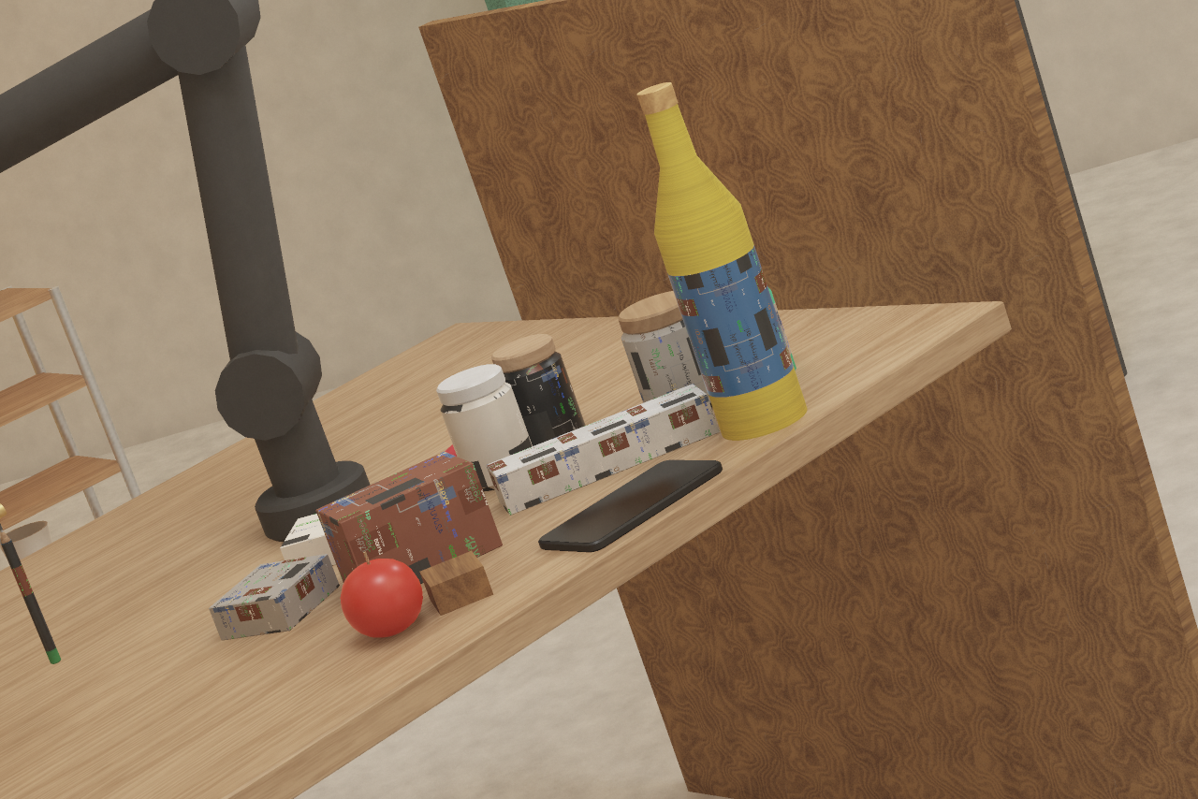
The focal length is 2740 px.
how far away is the bottle @ (x=719, y=284) from the camera in this shot
Report lengths in metres. Just the number. 2.26
distance camera the phone @ (x=630, y=505)
Report lengths in metres. Just the number. 2.21
What's the camera depth reading for the block @ (x=456, y=583), in metres? Just the number. 2.13
Can you tell how far pixel (x=246, y=633) is from the camera, in metres? Just the number. 2.24
distance camera the box @ (x=603, y=448)
Report lengths in metres. Just the number. 2.32
how far apart the box @ (x=603, y=448) and pixel (x=439, y=495)
Report lengths in metres. Just the number. 0.17
What's the camera's distance to pixel (x=767, y=395), in metres? Just the number. 2.29
Compute the depth of pixel (x=576, y=460) in camera coordinates. Report lengths in metres. Just the number. 2.32
